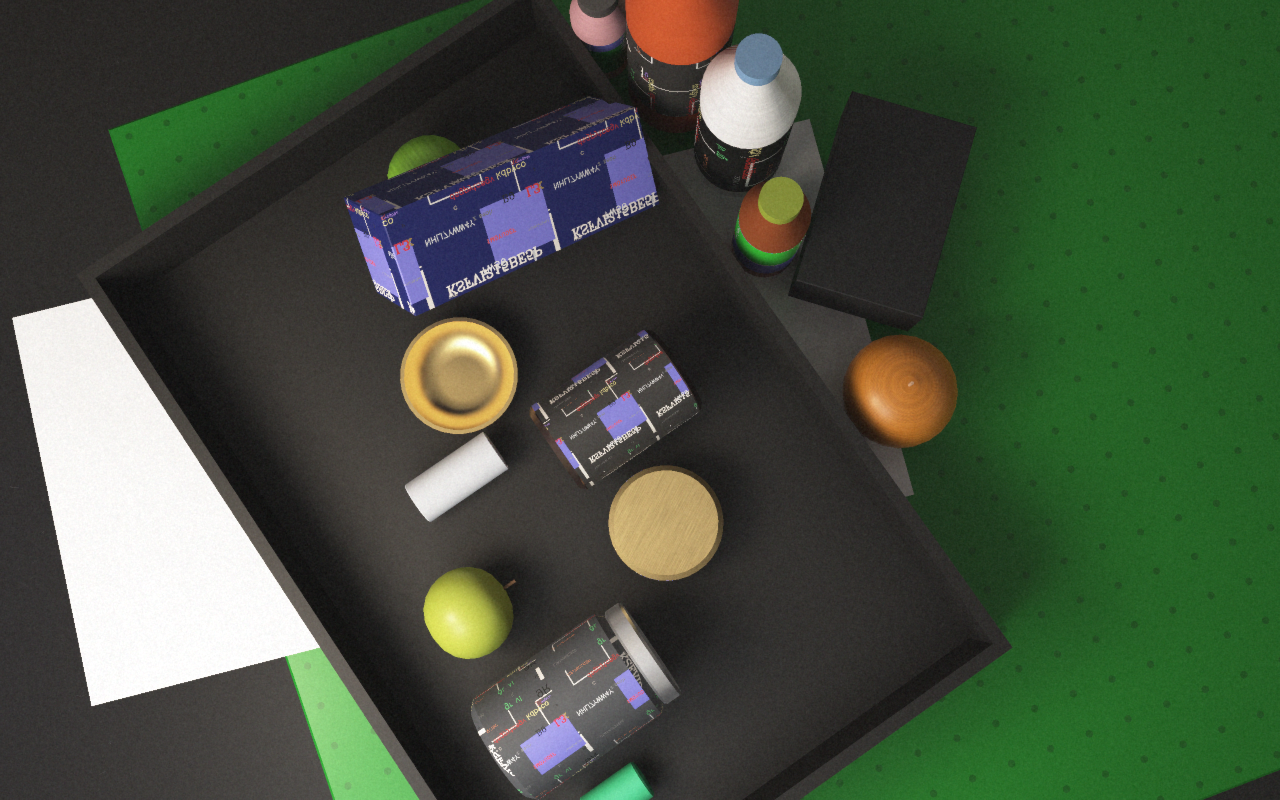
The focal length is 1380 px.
1. Would the can near [616, 408] be more than 60 centimetres from the camera in this shot? Format: JSON
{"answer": true}
2. What's the depth of the box near [503, 202] in this frame (cm)? Format: JSON
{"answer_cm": 95.6}
3. What's the as-the-crow-flies distance from the jar near [573, 702] to the box near [503, 202] (cm)? Format: JSON
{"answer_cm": 34.9}
4. Say the depth of the jar near [573, 702]. (in cm) Format: JSON
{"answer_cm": 94.9}
5. Tell me if the spot at [908, 514] is nearer to the camera than 200 centimetres. Format: JSON
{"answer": true}
6. what is distance of the cylinder near [456, 477] to the camera
(in cm) Format: JSON
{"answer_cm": 102.0}
7. Is the spot at [773, 504] less than 300 centimetres from the camera? Format: JSON
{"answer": true}
